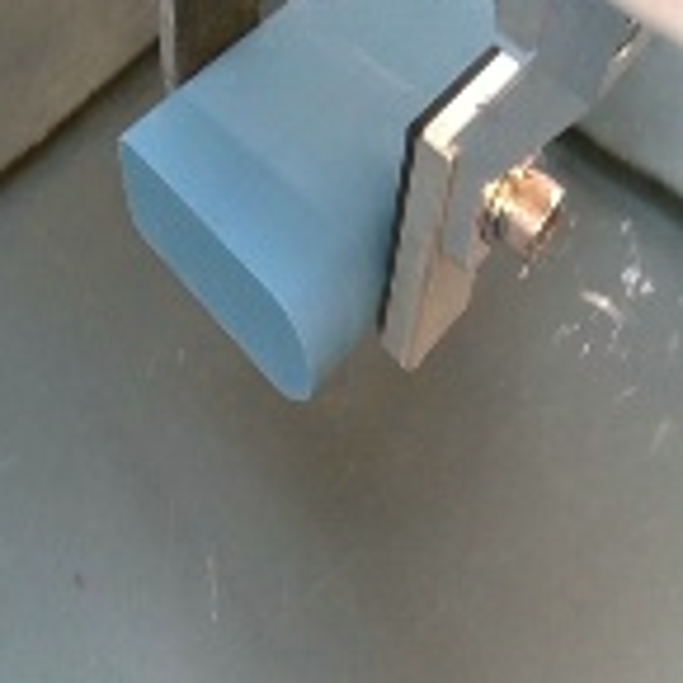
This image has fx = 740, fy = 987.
Question: The spot at [591, 369] is how far from the camera (cm)?
Answer: 24

Question: how much further back is the spot at [529, 388] compared to the spot at [553, 642]
Use cm.
Answer: 4

Question: which one closer to camera, the spot at [572, 548] or the spot at [115, 237]?
Answer: spot at [572, 548]

Question: What is the distance between the camera and the spot at [284, 289] (cm)?
Answer: 13

